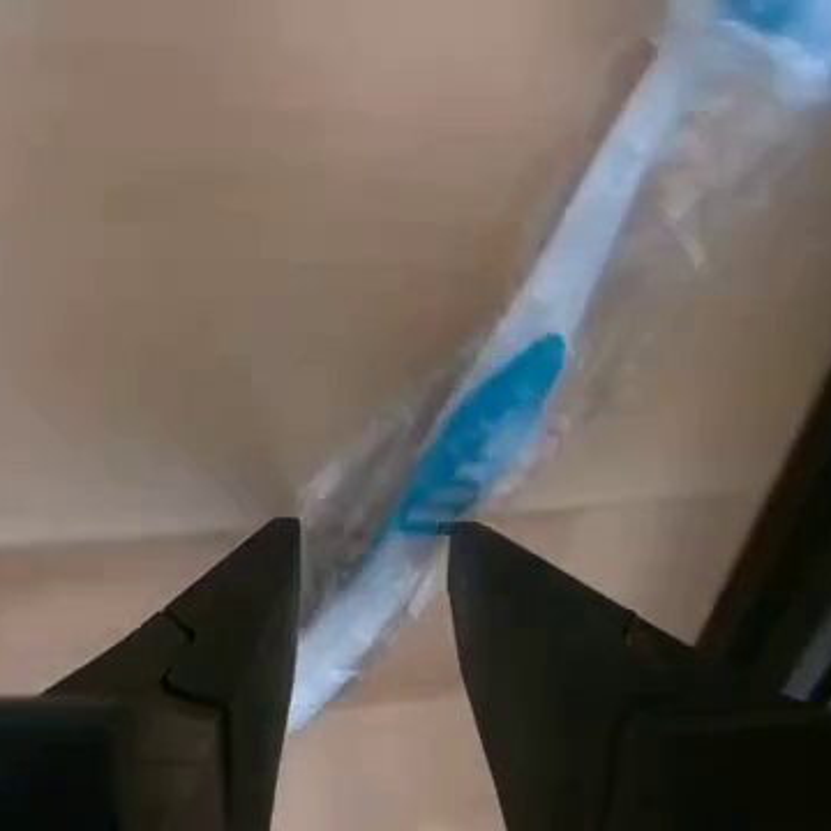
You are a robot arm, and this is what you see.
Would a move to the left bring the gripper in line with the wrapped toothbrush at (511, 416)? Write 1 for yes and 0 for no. 0
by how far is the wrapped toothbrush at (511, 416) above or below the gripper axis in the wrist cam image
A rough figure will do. up: 2 centimetres
